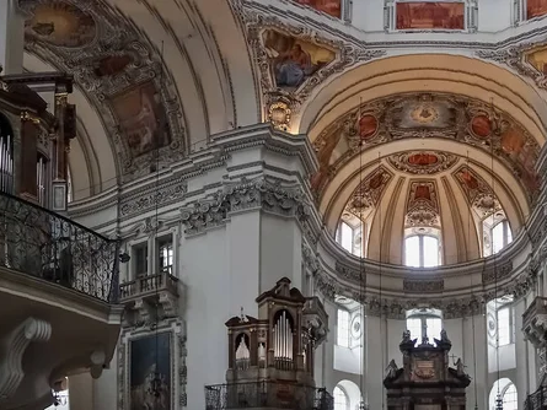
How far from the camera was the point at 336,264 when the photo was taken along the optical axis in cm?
3307

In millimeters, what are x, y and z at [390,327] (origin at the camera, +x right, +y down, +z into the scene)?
(3453, 3617, 34471)

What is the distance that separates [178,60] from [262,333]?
6700 millimetres

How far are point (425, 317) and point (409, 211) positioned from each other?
3319 mm

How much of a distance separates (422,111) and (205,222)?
26.3 ft

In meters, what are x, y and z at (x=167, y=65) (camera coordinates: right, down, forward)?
(-2.36, -3.12, 26.14)

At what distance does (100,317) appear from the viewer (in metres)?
11.8

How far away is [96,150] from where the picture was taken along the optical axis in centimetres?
2807

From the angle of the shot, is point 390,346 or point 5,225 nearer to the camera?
point 5,225

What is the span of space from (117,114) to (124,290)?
14.3 feet

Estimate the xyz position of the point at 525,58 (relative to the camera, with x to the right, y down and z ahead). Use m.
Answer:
(5.76, -3.36, 26.60)

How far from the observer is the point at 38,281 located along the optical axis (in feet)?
35.4

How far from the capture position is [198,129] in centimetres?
2635

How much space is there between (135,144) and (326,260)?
7069 mm

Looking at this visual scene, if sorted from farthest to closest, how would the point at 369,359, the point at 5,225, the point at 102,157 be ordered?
the point at 369,359, the point at 102,157, the point at 5,225

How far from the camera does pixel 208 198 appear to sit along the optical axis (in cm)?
2549

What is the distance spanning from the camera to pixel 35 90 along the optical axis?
44.8 ft

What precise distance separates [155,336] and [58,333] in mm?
13764

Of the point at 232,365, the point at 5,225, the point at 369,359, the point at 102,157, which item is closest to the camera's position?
the point at 5,225

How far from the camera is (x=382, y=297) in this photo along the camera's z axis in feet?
113

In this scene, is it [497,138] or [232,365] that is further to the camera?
[497,138]

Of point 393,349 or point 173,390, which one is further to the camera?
point 393,349

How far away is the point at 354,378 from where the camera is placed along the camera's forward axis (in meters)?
33.7
